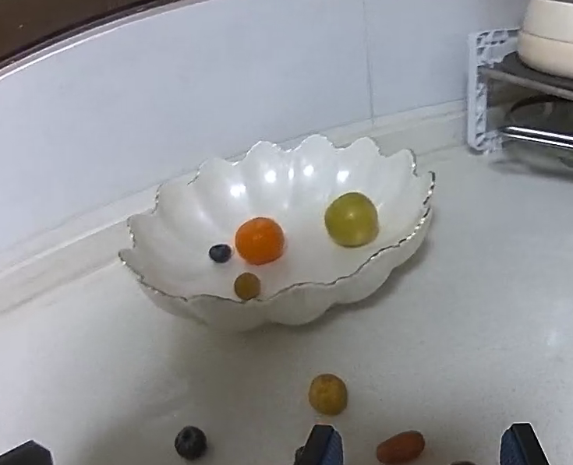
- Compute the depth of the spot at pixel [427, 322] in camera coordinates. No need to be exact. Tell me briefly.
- Along the camera's viewing axis, the spot at pixel [427, 322] is 35 centimeters out.
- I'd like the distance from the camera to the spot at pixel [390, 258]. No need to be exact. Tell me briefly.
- The range from the camera to the spot at pixel [390, 258] is 34 centimeters.
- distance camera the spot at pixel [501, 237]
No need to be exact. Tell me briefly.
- The spot at pixel [501, 237] sits 43 centimeters from the camera.
